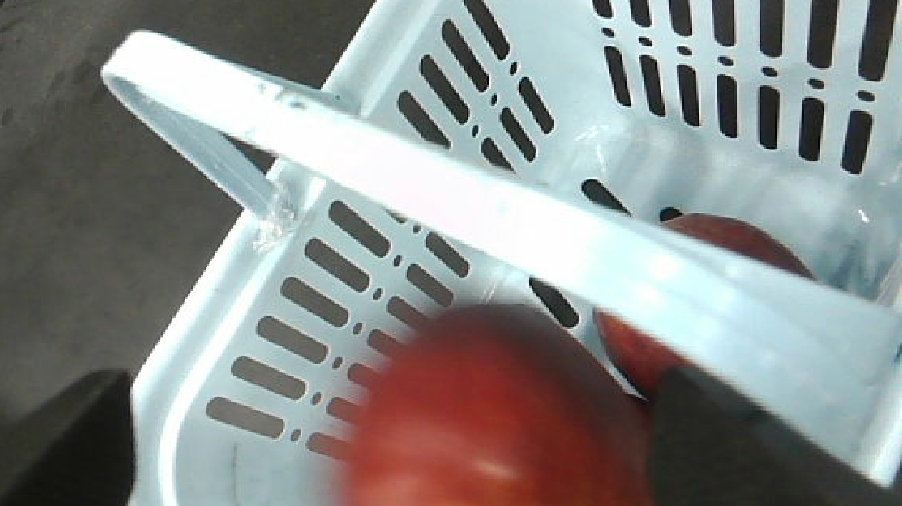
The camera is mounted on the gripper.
| Own-frame vertical end effector shift toward the flat handle at x=523, y=241 | Up |
| alignment offset from the gripper's centerline to the blurred dark red apple at x=499, y=484 | 0.9in to the right; 1.7in down |
| viewer distance to the flat handle at x=523, y=241 | 4.9in |
